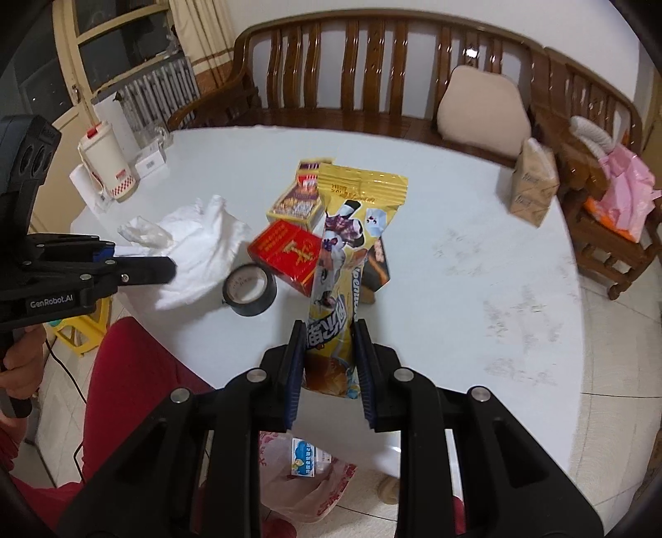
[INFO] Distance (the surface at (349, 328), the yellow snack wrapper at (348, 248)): 0.033 m
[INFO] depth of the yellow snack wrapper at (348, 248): 0.097 m
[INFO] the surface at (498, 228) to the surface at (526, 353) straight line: 0.167 m
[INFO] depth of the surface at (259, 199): 0.353 m
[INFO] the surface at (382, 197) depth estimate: 0.098 m
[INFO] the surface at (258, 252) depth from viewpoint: 0.256 m
